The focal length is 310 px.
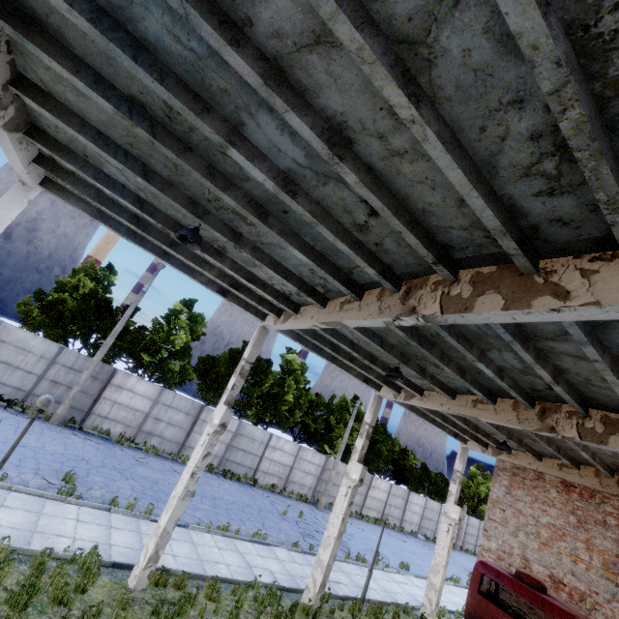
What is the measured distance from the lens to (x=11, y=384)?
16516mm

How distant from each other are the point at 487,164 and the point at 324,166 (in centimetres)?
201

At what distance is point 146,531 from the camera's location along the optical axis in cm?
1070

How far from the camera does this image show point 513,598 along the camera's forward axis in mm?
12430

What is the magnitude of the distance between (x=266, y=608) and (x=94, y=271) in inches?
1286

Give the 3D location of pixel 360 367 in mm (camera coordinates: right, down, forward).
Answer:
(1818, 2060, 11078)

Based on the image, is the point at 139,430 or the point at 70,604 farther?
the point at 139,430

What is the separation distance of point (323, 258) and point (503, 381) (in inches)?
217

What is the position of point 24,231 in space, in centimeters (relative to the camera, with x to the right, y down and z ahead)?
(-6120, -1673, 6650)

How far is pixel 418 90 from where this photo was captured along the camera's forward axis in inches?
111

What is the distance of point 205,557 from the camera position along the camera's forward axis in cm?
1077

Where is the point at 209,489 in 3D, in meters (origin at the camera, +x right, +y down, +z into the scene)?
(-5.71, 10.28, 17.64)

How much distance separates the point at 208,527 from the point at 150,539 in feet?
16.5

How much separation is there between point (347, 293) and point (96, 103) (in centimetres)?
529

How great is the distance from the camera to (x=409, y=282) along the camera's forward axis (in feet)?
18.8

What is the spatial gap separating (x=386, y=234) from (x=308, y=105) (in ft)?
7.31

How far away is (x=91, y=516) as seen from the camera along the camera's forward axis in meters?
10.1

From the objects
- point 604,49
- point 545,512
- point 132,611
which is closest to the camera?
point 604,49

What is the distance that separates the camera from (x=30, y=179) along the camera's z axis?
695 cm

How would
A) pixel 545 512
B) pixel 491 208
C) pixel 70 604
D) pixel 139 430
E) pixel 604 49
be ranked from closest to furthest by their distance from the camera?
pixel 604 49, pixel 491 208, pixel 70 604, pixel 545 512, pixel 139 430

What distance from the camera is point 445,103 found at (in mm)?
2891

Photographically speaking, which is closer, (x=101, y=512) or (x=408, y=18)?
(x=408, y=18)

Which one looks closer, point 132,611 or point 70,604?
point 70,604
